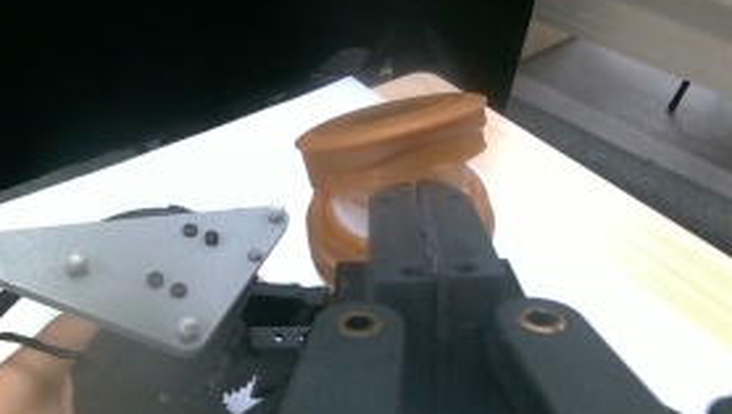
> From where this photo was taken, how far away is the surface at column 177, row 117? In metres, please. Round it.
1.35 metres
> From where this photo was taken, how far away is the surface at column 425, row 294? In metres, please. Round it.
0.08 metres
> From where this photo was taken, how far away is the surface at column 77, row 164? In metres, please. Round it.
1.34 metres
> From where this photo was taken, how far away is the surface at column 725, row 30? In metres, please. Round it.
1.29 metres
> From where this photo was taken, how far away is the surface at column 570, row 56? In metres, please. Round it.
2.01 metres
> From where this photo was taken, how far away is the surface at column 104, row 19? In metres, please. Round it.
1.10 metres
